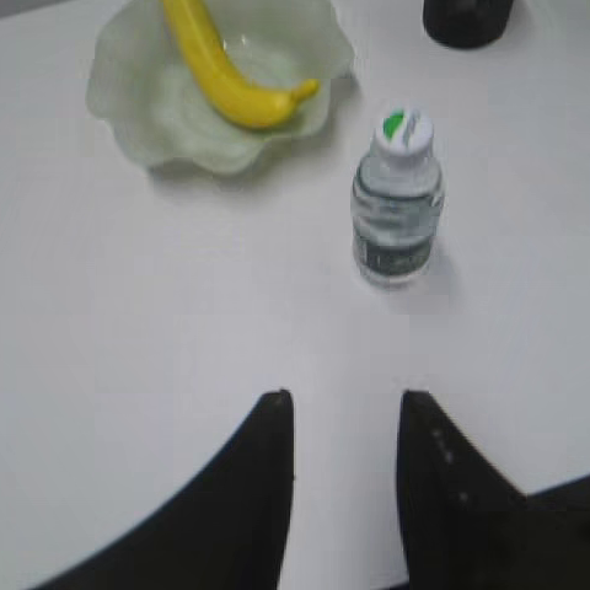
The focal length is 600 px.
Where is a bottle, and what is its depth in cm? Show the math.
Position in the image: (396, 216)
Edges: (350, 197), (444, 197)
Span in the image = 444 - 350 = 94 px
Physical span ≈ 5.6 cm
Distance = focal length * physical span / span in the image = 600 * 5.6 / 94 = 35.7 cm
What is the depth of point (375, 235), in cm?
38.1
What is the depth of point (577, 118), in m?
0.515
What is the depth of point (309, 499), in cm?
40.5
